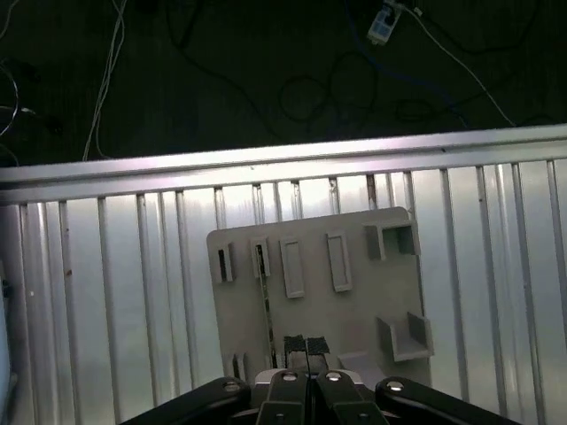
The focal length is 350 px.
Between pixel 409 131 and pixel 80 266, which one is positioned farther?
pixel 409 131

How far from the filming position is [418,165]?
370mm

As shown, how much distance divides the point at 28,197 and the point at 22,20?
1.240 meters

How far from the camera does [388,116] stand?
121.3 centimetres

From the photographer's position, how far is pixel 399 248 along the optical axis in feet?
1.179

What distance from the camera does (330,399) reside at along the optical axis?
0.100m

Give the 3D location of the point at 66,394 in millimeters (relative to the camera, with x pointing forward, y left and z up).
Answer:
(347, 218, -178)

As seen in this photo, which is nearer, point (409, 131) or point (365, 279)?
point (365, 279)

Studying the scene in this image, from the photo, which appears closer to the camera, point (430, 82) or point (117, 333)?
point (117, 333)

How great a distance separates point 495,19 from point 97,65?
1.415 metres

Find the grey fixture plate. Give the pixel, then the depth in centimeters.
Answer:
(355, 310), 35.5 centimeters

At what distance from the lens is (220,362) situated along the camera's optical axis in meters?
0.355

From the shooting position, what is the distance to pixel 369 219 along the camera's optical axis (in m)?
0.359

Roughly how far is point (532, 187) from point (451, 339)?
0.608 feet

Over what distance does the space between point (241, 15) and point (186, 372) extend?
1.208m

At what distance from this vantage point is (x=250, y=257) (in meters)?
0.352

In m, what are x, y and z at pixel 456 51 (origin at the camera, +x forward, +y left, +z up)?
(1.234, -0.617, 0.588)

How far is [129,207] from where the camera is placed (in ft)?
1.172
